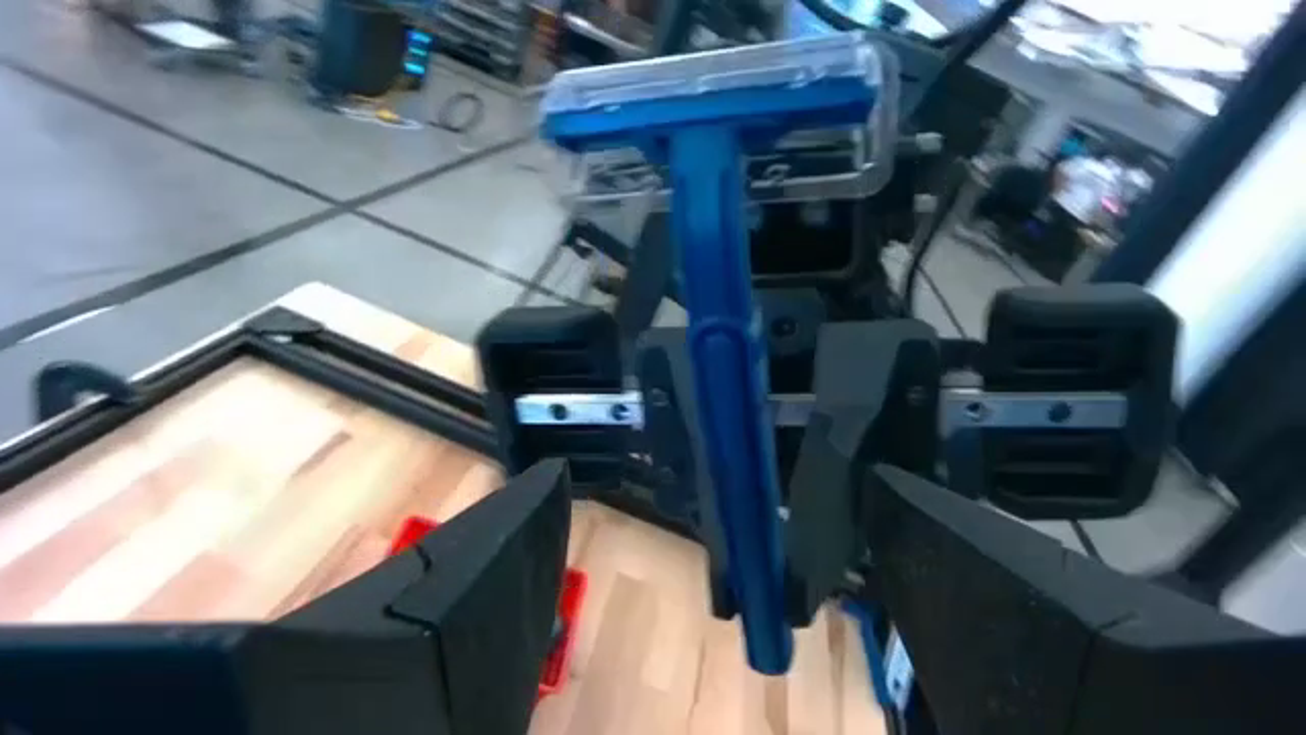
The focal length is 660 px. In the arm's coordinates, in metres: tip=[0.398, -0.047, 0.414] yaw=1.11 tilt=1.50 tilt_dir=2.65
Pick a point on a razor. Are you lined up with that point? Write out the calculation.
Razor: pixel (725, 307)
Spot straight below the gripper: (719, 488)
Offset right in the picture ≈ -0.013 m
Offset up in the picture ≈ 0.000 m
Picture right, in the arm's axes = (cos(yaw), sin(yaw)) = (cos(1.11), sin(1.11)) = (0.445, 0.896)
Picture up, in the arm's axes = (-sin(yaw), cos(yaw)) = (-0.896, 0.445)
Move = offset right × picture right + offset up × picture up = -0.013 × (0.445, 0.896) + 0.000 × (-0.896, 0.445) = (-0.006, -0.012) m
New position = tip + move = (0.398, -0.047) + (-0.006, -0.012) = (0.392, -0.059) m
Length of the move = √((-0.006)² + (-0.012)²) = 0.013 m
Lined up (within 0.02 m)? 0.013 < 0.02, so yes
